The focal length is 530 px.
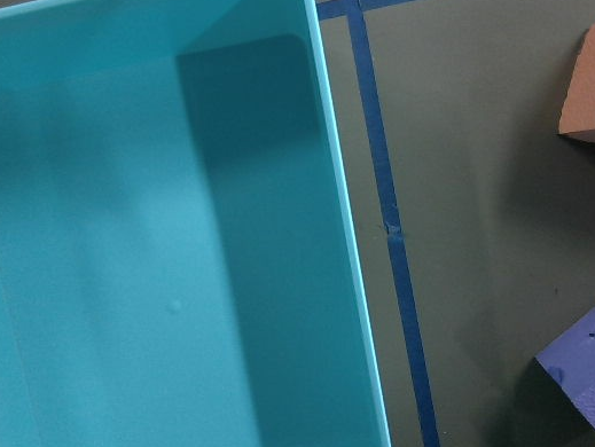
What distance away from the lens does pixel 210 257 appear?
334 mm

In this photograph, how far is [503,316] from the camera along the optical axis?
1.055ft

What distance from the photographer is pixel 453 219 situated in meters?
0.317

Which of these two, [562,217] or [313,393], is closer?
[562,217]

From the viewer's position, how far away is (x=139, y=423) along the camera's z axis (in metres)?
0.354

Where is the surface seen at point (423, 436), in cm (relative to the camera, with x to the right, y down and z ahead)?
(8.0, 13.4, 33.7)

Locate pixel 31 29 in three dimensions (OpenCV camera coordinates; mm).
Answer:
(-119, -87, 242)

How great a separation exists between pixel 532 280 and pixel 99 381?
28.1cm

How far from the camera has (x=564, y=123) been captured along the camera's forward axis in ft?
0.964

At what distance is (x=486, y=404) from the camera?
0.330m

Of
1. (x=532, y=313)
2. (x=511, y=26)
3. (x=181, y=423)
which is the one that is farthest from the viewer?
(x=181, y=423)

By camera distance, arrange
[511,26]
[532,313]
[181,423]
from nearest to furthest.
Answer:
[511,26]
[532,313]
[181,423]

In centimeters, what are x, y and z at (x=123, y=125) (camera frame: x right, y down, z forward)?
(-10.6, -6.0, 32.9)

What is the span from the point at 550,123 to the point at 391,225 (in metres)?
0.109

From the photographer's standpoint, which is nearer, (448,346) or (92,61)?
(92,61)

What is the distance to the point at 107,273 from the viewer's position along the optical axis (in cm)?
34.3

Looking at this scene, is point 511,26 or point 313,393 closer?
point 511,26

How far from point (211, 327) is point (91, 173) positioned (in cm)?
12.2

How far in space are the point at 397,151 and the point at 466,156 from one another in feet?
0.132

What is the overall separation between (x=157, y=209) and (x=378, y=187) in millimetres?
137

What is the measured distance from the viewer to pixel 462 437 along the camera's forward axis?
33.4 centimetres

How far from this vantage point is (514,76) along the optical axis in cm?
30.2
